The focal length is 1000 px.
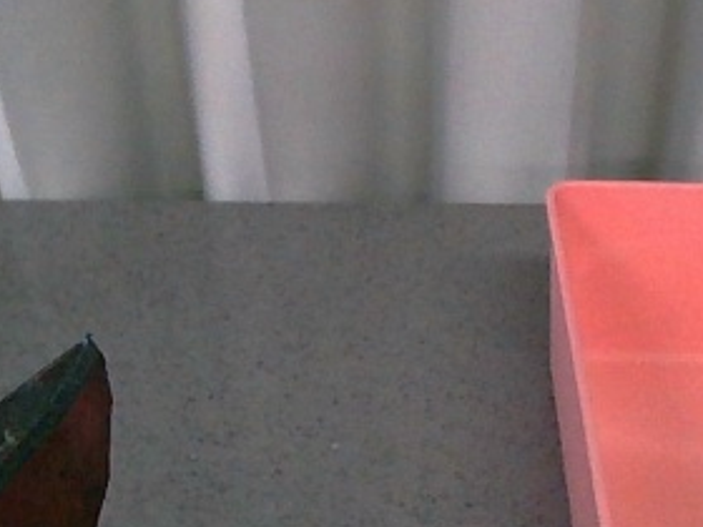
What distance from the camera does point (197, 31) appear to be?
609 mm

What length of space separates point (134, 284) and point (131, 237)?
5.2cm

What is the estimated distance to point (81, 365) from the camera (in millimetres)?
97

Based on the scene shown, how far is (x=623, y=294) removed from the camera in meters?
0.52

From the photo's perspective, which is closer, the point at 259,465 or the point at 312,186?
the point at 259,465

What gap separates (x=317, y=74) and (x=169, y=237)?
0.14 m

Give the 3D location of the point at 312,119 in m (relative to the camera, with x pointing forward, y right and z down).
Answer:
(0.644, -0.025, -0.094)

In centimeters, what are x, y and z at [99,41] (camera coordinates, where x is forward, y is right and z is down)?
(63.6, -16.0, -14.2)

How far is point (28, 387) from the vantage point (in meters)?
0.09

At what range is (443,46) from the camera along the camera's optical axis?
2.016 feet

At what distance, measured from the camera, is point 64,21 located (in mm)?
618

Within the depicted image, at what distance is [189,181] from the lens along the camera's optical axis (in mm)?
700

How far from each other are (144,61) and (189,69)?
0.128 feet

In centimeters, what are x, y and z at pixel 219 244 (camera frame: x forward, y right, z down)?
(63.7, -8.2, -1.3)

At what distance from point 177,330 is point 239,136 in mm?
145

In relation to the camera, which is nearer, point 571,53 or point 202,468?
point 202,468

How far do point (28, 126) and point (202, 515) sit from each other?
0.31 m

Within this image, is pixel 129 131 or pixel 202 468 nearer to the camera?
pixel 202 468

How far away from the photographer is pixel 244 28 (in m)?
0.59

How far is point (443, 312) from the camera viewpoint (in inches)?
22.33

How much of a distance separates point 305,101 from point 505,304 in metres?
0.18
